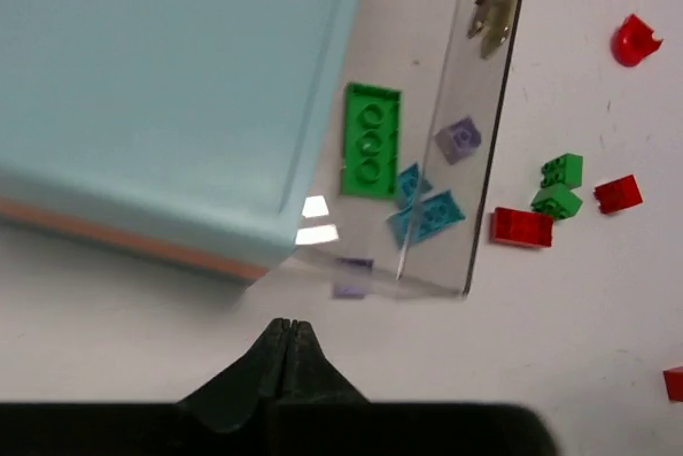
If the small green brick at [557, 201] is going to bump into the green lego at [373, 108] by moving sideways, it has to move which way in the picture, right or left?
Left
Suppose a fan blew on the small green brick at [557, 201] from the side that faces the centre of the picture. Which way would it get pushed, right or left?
Right
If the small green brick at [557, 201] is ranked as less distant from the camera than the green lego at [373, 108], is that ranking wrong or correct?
Wrong
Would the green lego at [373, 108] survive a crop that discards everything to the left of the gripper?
Yes
